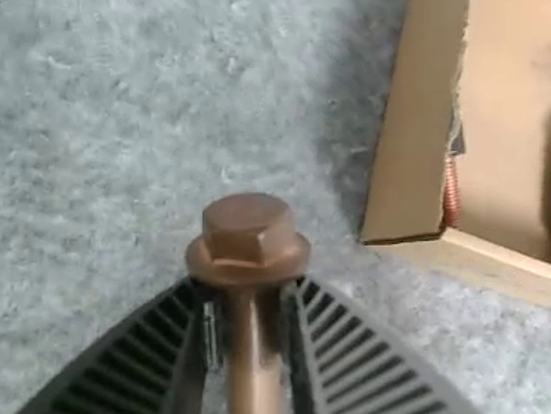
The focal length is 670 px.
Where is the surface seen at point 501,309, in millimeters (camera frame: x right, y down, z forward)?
(97, 44, 289)

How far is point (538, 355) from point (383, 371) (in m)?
0.229

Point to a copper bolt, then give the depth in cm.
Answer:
(247, 274), 10.8 cm

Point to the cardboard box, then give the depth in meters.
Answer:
[429,110], 0.241 meters

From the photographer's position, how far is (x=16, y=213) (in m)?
0.213

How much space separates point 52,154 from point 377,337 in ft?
0.506

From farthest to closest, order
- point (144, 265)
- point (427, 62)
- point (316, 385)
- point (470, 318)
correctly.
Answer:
point (470, 318) > point (427, 62) > point (144, 265) > point (316, 385)

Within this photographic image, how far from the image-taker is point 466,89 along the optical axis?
0.293m

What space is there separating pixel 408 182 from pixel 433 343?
7.3 centimetres

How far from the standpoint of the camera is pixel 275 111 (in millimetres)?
255

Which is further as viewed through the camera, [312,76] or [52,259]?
[312,76]

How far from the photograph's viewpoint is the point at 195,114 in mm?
242

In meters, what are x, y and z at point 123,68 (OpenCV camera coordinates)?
(-0.054, -0.049, 0.233)

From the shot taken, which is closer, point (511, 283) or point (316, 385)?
point (316, 385)

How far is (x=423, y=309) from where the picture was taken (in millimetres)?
273

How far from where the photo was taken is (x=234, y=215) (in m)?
0.110

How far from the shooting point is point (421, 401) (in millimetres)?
86

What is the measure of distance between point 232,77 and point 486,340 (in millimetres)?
152

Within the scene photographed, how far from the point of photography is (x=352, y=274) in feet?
0.856
